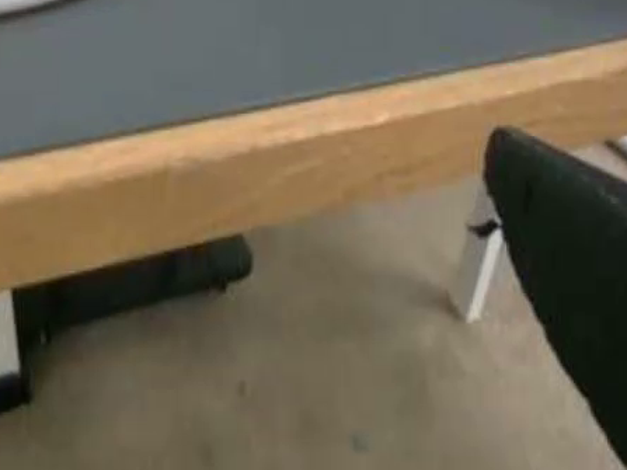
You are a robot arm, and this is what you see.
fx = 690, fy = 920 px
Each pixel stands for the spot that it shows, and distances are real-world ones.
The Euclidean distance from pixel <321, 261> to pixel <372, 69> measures 119.9 cm.
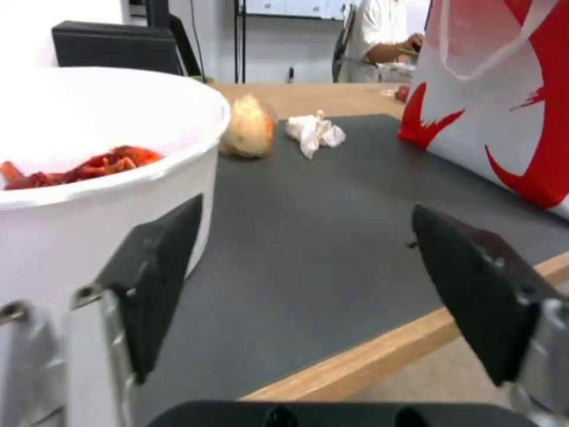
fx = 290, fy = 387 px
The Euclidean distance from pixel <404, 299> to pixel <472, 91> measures 28.5 cm.
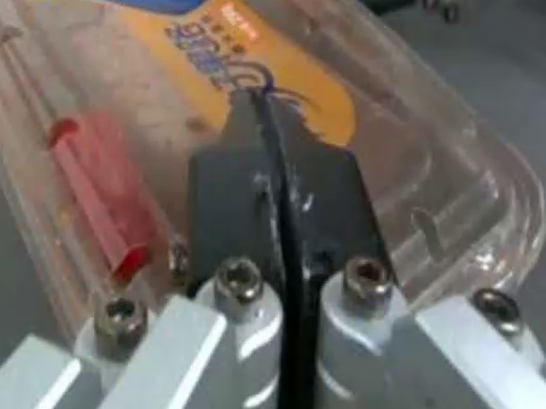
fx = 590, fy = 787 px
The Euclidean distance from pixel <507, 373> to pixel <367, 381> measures 2.3 cm.
